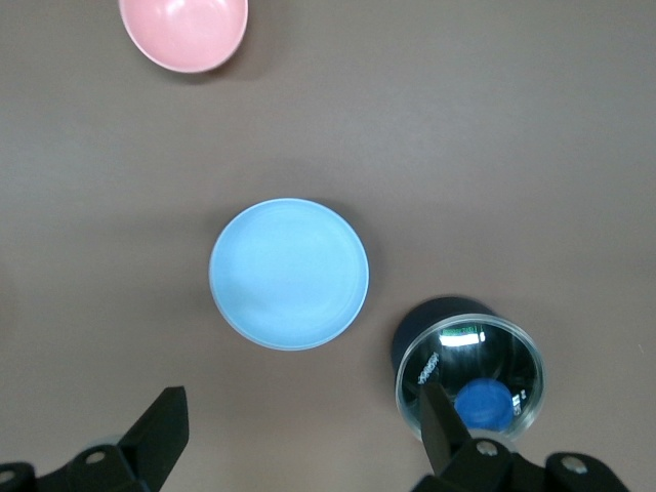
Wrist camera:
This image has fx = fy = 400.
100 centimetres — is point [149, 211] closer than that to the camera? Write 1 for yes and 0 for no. 1
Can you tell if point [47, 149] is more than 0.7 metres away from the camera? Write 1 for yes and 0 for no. 0
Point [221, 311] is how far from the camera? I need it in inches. 19.9
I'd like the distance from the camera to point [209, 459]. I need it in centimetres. 56.6
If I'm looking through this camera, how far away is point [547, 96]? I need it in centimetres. 46.9
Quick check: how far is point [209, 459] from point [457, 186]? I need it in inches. 20.1
